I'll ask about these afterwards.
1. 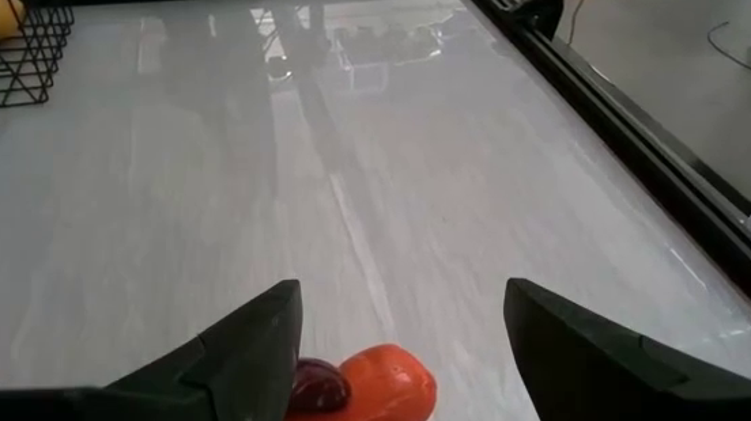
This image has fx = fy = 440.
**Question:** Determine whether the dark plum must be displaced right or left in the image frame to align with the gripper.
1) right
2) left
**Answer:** 1)

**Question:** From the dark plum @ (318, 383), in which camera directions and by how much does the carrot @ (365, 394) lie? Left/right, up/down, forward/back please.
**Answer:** Right 0.8 in, down 0.3 in, forward 0.4 in.

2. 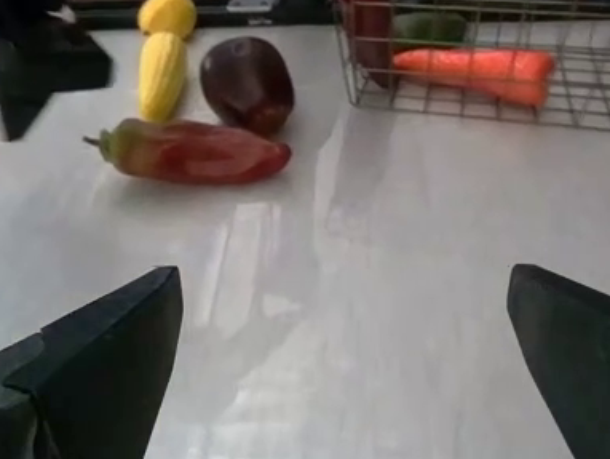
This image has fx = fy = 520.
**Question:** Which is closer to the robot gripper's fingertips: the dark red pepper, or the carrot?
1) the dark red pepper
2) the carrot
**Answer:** 1)

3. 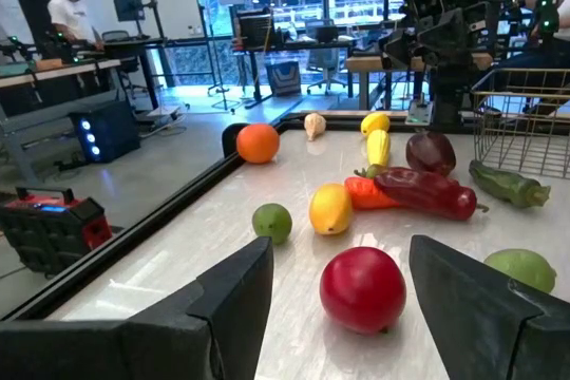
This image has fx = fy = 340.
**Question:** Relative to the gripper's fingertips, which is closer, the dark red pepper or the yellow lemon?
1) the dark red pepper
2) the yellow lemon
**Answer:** 2)

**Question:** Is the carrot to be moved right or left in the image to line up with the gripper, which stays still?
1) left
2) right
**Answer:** 1)

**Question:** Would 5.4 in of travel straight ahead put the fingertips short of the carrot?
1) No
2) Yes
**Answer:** 2)

